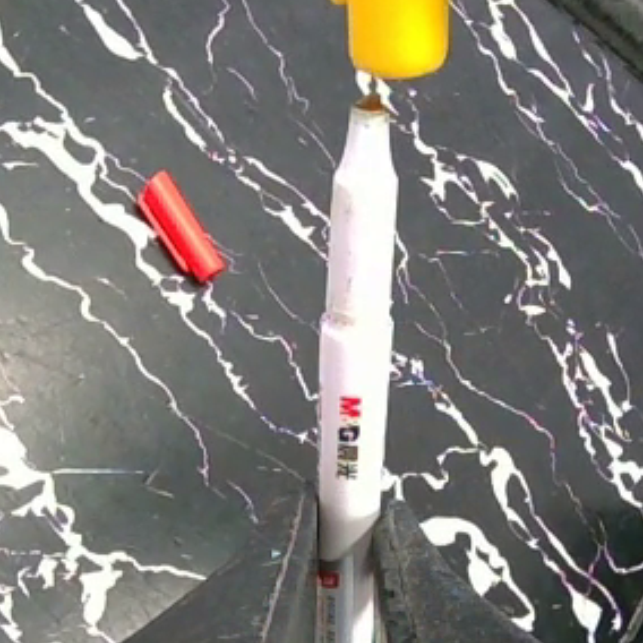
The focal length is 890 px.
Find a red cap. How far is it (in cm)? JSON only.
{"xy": [168, 211], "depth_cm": 32.4}
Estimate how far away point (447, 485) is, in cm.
37.3
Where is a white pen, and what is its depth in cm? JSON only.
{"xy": [363, 189], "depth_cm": 10.8}
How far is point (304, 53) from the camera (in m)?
0.394
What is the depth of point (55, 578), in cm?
27.8
